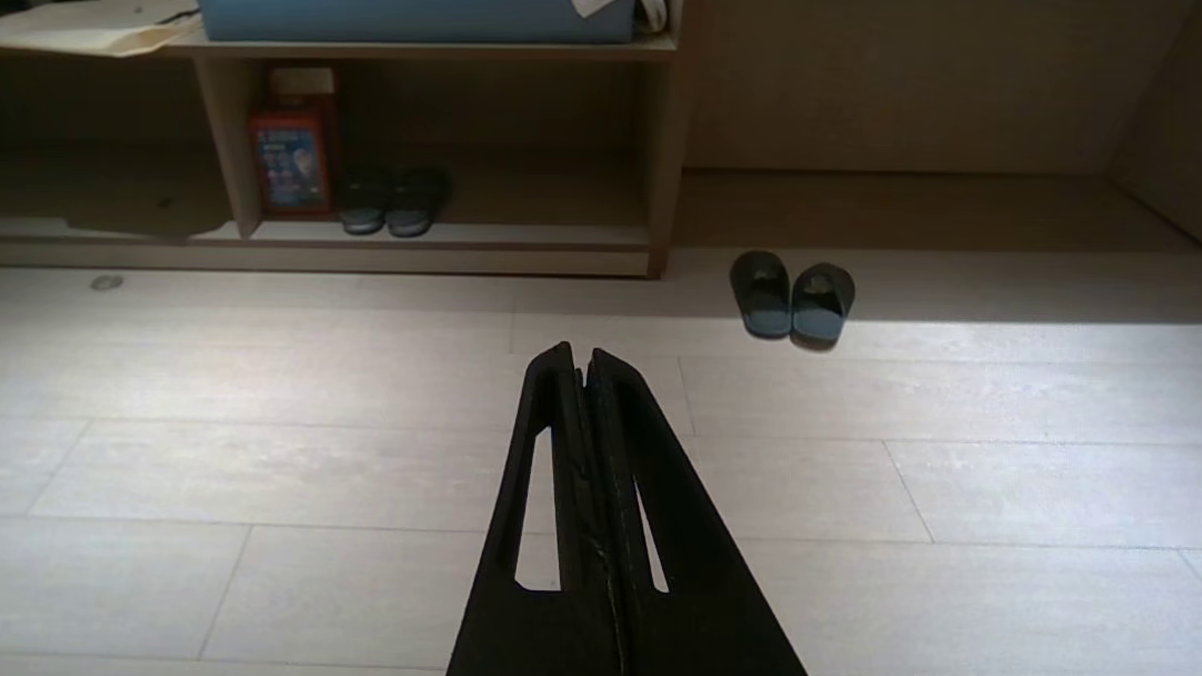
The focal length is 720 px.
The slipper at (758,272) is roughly 10 centimetres across.
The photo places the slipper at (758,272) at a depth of 138 centimetres.
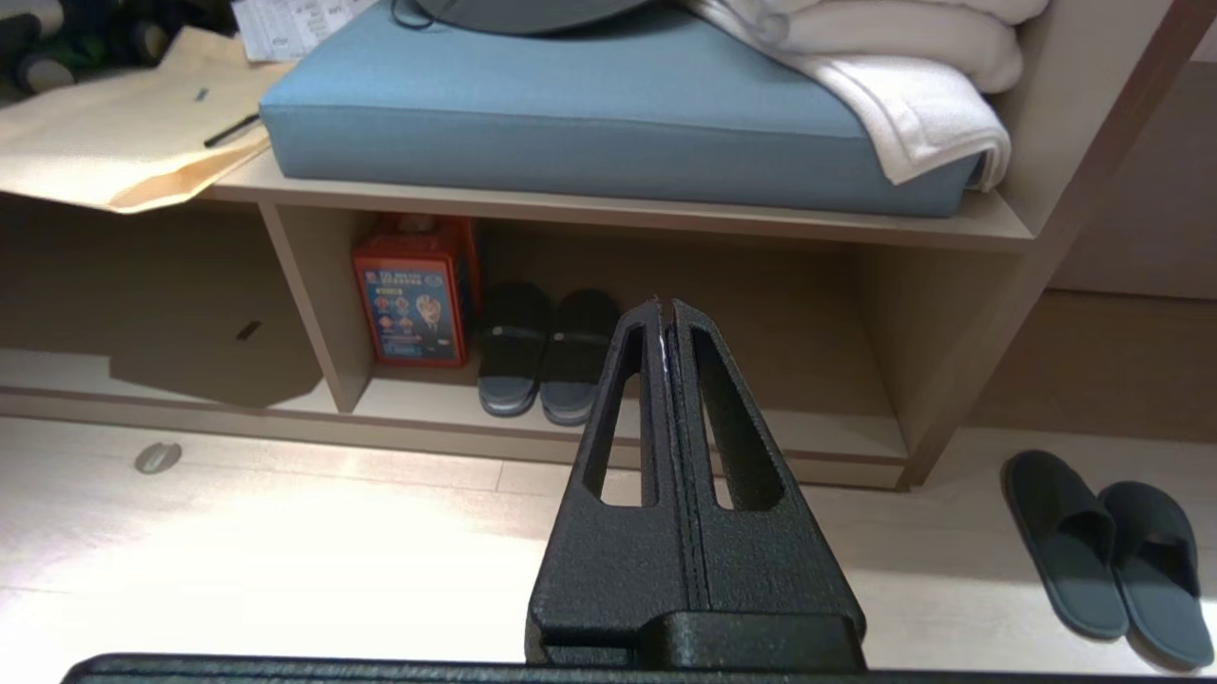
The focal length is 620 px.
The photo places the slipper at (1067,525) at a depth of 83 centimetres.
